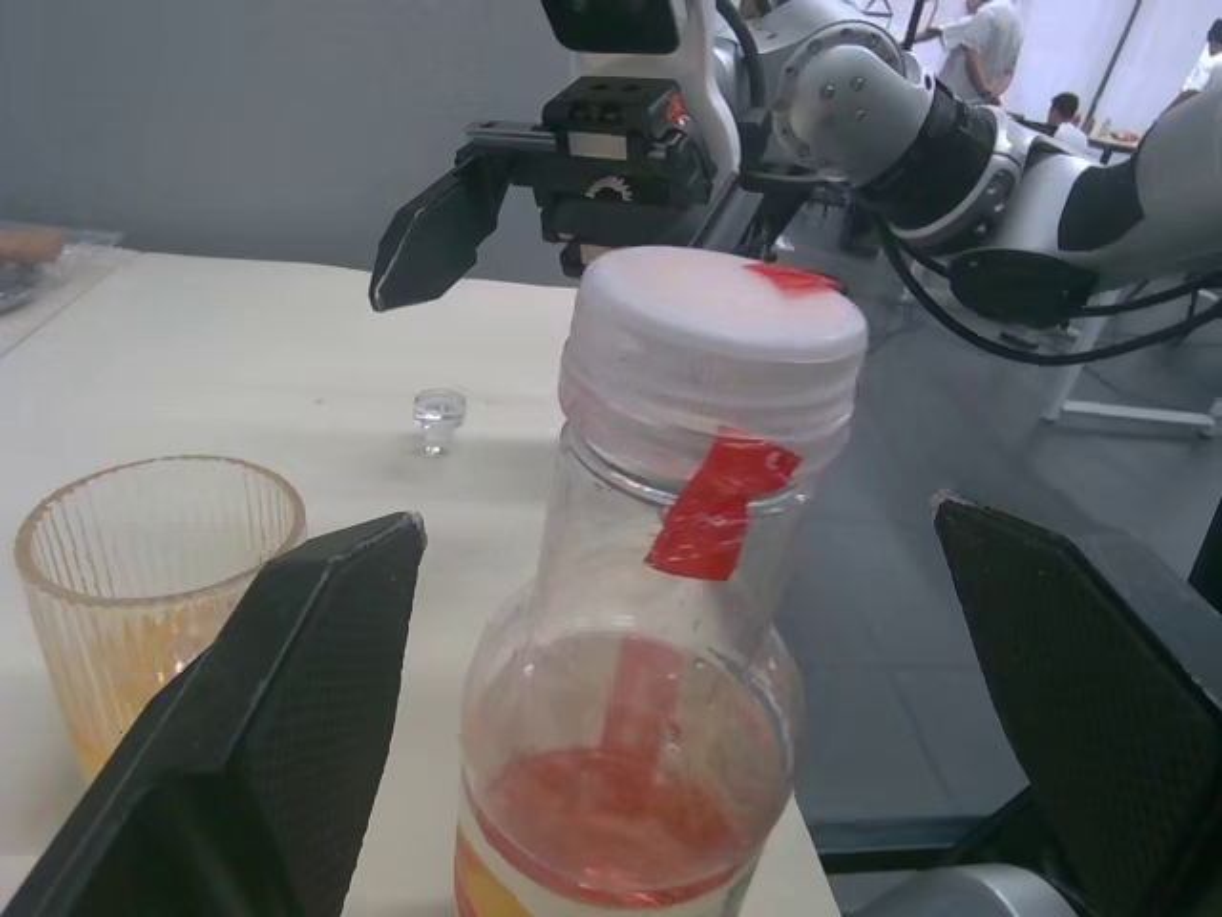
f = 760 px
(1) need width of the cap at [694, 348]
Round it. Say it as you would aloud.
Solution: four centimetres
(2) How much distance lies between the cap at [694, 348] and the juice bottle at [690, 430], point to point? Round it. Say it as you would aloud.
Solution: one centimetre
